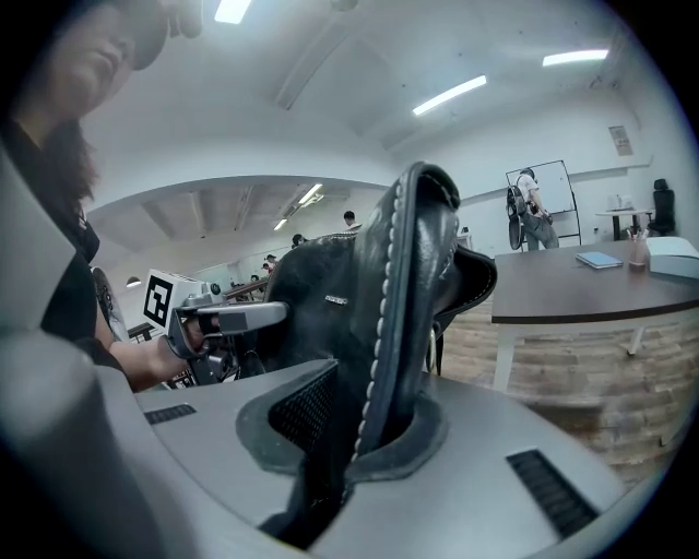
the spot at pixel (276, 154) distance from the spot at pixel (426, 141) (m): 3.34
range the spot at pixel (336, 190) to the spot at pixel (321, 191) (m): 0.57
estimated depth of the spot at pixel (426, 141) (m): 2.96
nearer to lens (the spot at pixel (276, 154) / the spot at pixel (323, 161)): spot at pixel (276, 154)
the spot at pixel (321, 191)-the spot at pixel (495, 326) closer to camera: spot at pixel (495, 326)
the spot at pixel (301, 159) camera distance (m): 1.96
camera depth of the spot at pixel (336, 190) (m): 4.65
